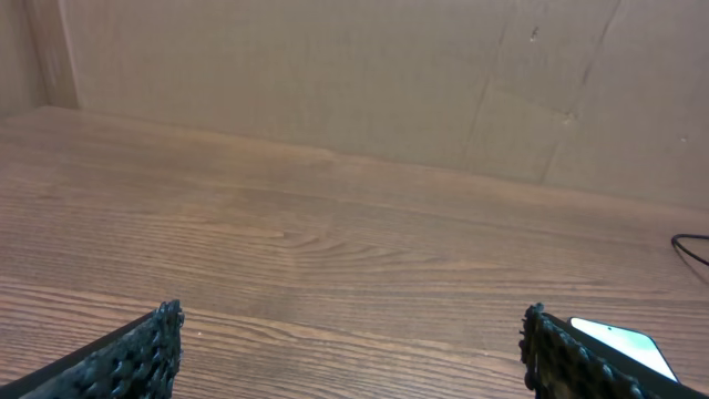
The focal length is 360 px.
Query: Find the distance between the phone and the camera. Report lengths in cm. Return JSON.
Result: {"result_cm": 32.0}
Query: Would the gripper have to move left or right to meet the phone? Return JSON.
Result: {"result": "right"}
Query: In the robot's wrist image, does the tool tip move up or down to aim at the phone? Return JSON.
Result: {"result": "down"}
